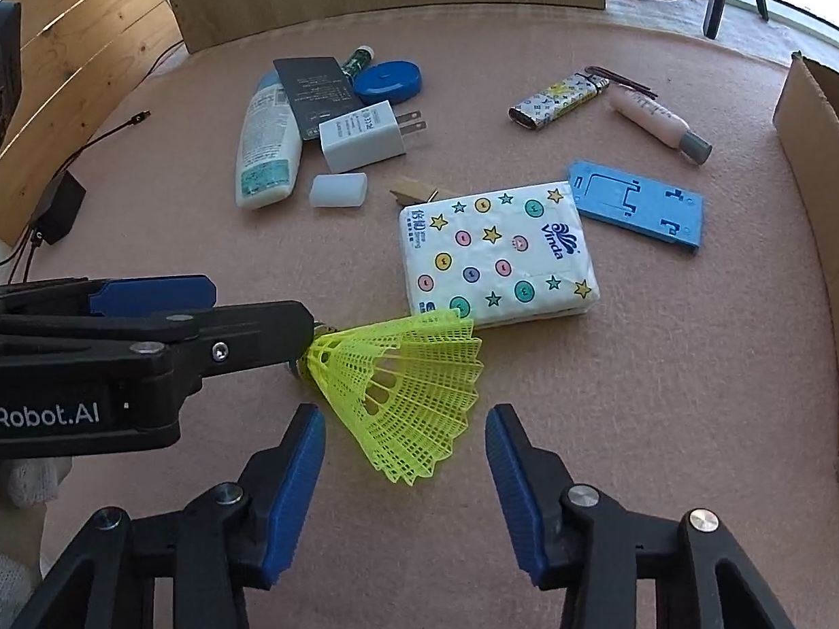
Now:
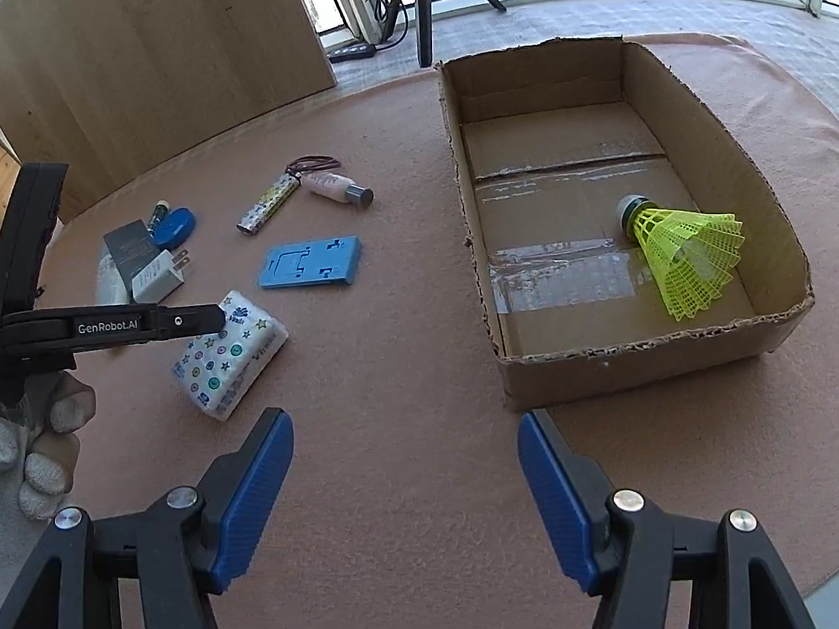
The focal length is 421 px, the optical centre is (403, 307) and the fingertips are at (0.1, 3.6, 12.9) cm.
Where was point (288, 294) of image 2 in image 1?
[605, 232]
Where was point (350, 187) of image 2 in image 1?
[690, 133]
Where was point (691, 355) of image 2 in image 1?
out of view
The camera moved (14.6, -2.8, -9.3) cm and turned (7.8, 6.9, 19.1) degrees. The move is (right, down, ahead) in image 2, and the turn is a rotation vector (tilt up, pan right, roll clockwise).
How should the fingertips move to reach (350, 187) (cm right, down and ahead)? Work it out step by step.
In image 1: (690, 133)
Lens distortion: too large to triangulate
Estimated depth ≈ 31.3 cm
Right of the camera ≈ -4.1 cm
Down from the camera ≈ -9.2 cm
Offset = (right, down, depth) - fingertips = (-4.1, -9.2, 31.3) - (0.1, 3.6, 12.9) = (-4.2, -12.8, 18.4) cm
If I closed now, would that point be between the fingertips? no
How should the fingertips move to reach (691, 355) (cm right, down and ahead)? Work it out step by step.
In image 1: out of view, so can't triangulate
Estimated depth ≈ 14.7 cm
Right of the camera ≈ 12.1 cm
Down from the camera ≈ 2.0 cm
Offset = (right, down, depth) - fingertips = (12.1, 2.0, 14.7) - (0.1, 3.6, 12.9) = (12.0, -1.6, 1.8) cm
If I closed now, would that point be between the fingertips? no
